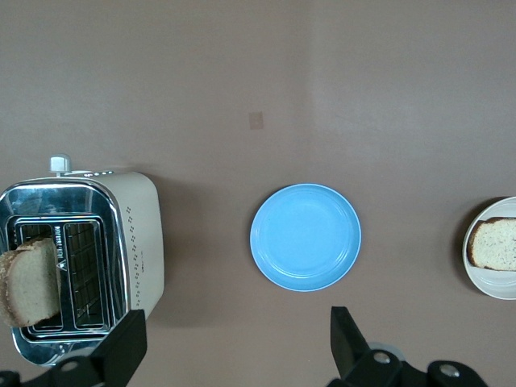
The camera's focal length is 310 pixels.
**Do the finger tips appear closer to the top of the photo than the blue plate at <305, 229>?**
No.

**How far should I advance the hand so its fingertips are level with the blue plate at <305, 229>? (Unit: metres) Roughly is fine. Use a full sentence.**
In the pointing direction, the distance still to close between the jaws and the blue plate at <305, 229> is 0.40 metres.

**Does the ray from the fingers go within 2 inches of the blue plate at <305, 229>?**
No.

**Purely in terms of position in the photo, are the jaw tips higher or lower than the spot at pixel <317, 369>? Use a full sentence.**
The jaw tips are higher in the photo.

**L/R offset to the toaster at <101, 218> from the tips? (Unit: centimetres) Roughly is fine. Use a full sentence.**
Laterally, the toaster at <101, 218> lies away from the gripper tips by 19 centimetres to the left.

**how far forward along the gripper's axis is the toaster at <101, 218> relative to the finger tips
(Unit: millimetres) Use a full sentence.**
Along the tool axis, the toaster at <101, 218> sits beyond the tool tip by 218 millimetres.

